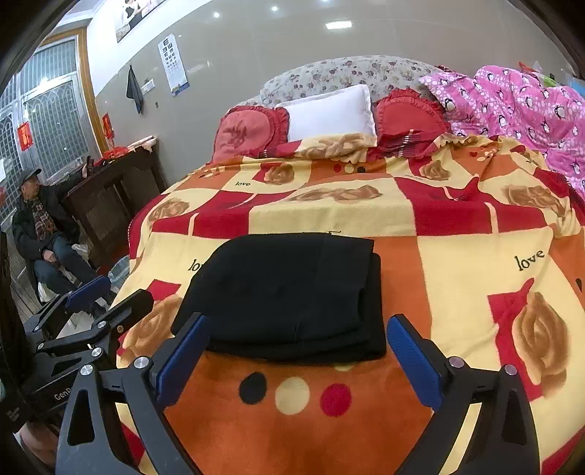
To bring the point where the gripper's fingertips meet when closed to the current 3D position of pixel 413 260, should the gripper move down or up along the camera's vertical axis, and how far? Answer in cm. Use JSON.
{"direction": "up", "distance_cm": 2.5}

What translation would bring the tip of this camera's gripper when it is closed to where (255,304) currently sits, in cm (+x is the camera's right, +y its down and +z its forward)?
(-3.9, 1.3, 7.2)

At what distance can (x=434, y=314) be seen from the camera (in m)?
0.197

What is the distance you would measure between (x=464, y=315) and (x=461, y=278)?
5.2 cm

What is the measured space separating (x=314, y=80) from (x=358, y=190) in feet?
2.247

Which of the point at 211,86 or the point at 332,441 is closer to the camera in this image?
the point at 332,441

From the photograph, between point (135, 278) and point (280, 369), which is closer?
point (280, 369)

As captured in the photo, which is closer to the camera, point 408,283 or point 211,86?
point 408,283

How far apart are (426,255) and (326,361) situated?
0.183 m

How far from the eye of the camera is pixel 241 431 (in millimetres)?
145

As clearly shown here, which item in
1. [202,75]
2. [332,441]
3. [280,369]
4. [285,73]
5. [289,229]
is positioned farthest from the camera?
[202,75]

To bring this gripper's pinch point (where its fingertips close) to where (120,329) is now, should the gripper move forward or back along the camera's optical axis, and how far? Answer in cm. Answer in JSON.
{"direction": "back", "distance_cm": 2.8}

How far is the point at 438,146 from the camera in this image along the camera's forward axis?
0.564 m

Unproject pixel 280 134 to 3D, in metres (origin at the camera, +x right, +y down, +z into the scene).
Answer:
(-0.060, -0.440, 0.766)

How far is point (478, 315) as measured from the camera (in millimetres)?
175

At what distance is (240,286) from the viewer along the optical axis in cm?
22.0

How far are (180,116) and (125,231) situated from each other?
1.473m

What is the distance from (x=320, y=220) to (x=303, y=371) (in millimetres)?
196

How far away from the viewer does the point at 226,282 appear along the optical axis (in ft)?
0.735

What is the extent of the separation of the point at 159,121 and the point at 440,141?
6.054 ft

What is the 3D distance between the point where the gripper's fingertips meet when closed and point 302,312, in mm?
51

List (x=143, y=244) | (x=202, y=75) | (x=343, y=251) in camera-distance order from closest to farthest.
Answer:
(x=343, y=251)
(x=143, y=244)
(x=202, y=75)

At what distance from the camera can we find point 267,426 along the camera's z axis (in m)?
0.147

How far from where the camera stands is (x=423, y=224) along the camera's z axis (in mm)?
265

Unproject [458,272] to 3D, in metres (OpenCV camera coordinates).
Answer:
(0.196, 0.026, 0.221)

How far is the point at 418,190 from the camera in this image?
39.7cm

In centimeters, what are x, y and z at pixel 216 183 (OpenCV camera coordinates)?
(-27.3, -23.2, 71.4)
